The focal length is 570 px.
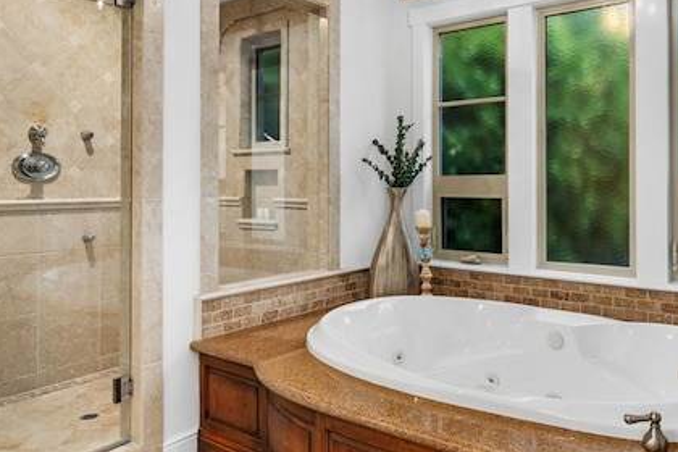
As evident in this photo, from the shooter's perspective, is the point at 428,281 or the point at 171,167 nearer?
the point at 171,167

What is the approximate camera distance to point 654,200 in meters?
2.63

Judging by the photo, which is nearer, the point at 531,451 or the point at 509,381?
the point at 531,451

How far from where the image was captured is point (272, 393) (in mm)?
2260

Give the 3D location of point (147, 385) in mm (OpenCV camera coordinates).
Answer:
(-781, 653, 2549)

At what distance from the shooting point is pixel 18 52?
94.7 inches

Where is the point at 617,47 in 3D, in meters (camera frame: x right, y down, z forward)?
(1.46, -0.93, 2.78)

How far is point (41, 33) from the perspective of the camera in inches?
98.6

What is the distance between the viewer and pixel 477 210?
342 cm

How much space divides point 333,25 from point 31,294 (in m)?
2.03

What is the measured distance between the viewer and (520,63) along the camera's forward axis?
3.06 m

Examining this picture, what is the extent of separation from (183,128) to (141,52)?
36cm

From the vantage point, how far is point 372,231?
11.7ft

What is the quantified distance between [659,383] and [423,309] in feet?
3.77

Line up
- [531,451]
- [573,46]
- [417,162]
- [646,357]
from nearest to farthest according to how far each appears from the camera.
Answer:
[531,451], [646,357], [573,46], [417,162]

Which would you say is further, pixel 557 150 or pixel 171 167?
pixel 557 150

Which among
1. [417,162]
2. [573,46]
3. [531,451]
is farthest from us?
[417,162]

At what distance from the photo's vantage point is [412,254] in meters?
3.42

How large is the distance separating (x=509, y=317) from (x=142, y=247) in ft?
5.63

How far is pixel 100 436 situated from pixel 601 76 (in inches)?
113

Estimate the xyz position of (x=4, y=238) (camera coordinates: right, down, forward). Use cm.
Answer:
(-138, 4, 258)

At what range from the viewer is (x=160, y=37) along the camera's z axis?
2477 mm

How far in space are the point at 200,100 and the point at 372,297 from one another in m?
1.45
